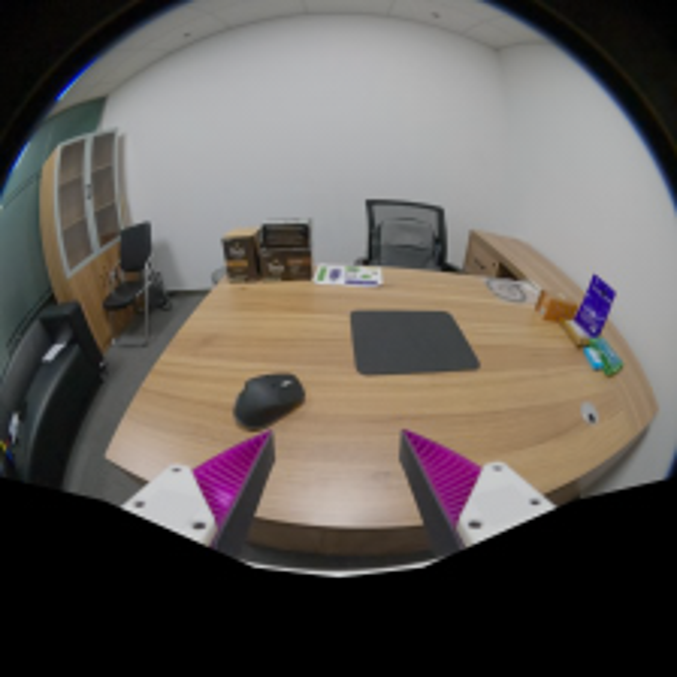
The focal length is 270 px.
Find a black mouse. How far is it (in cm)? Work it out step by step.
Pixel: (270, 397)
Endpoints: (257, 378), (277, 419)
Apparent size = sqrt((277 - 257)^2 + (419 - 378)^2) = 46 px
True size: about 6.8 cm
Depth = focal length * true size / apparent size = 270 * 6.8 / 46 = 39.9 cm
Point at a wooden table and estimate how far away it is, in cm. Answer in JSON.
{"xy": [364, 409], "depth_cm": 40.6}
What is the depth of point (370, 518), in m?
0.268
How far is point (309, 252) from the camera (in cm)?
69.3
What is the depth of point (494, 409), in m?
0.396
